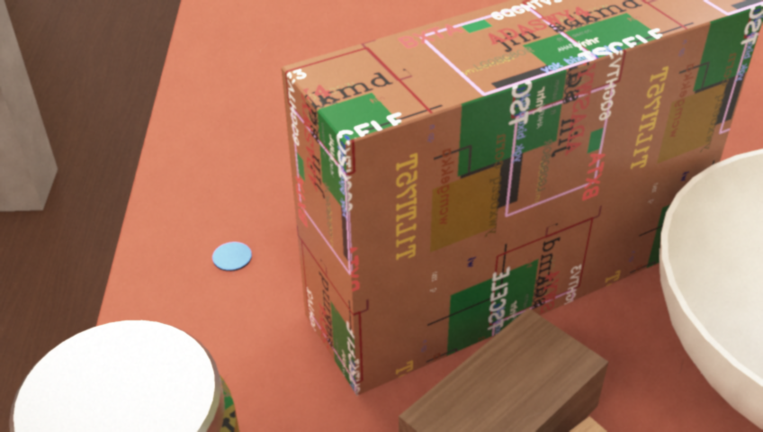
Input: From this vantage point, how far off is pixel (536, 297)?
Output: ~19.1 inches
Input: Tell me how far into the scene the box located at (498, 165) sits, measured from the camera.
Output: ~15.9 inches
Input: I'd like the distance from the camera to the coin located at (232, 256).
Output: ~20.9 inches
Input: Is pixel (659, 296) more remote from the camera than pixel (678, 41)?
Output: Yes
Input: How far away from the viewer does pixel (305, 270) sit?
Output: ~18.4 inches
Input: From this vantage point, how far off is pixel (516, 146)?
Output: ~15.9 inches
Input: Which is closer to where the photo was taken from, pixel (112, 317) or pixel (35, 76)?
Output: Pixel (112, 317)
